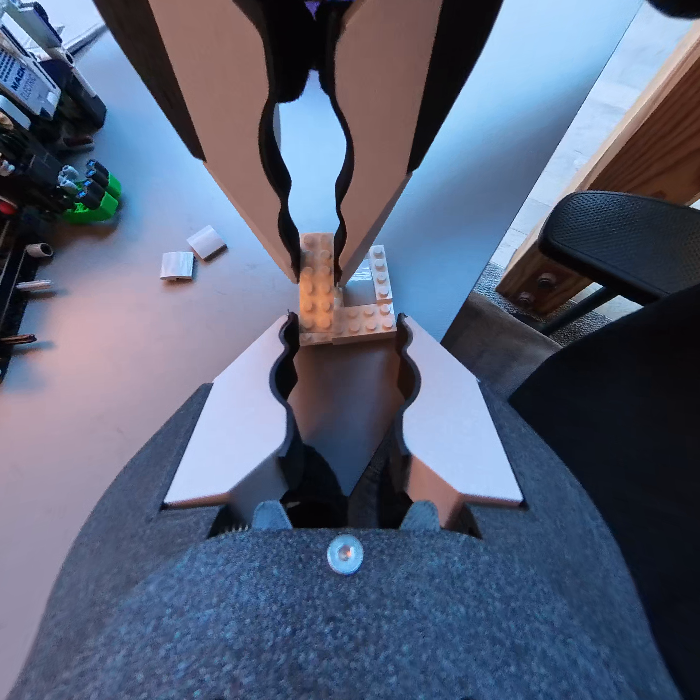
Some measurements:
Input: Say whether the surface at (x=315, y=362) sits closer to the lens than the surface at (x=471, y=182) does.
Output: yes
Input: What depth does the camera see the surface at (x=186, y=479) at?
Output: 65 mm
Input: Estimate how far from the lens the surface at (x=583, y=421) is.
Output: 192 mm
